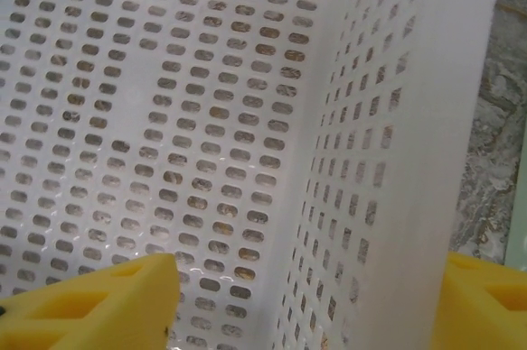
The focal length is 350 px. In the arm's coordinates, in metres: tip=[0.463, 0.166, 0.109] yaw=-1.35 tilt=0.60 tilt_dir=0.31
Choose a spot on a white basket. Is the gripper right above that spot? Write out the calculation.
White basket: pixel (238, 95)
Where the gripper would land: (302, 238)
Gap right in the image ≈ -0.032 m
Gap up in the image ≈ 0.069 m
Image right, in the arm's axes = (cos(yaw), sin(yaw)) = (cos(-1.35), sin(-1.35)) = (0.219, -0.976)
Image up, in the arm's axes = (-sin(yaw), cos(yaw)) = (0.976, 0.219)
Move = gap right × image right + gap up × image up = -0.032 × (0.219, -0.976) + 0.069 × (0.976, 0.219) = (0.060, 0.046) m
Target = tip + move = (0.463, 0.166) + (0.060, 0.046) = (0.523, 0.212) m
Distance to move = √(0.060² + 0.046²) = 0.076 m
Lined up (within 0.02 m)? 0.076 ≥ 0.02, so no
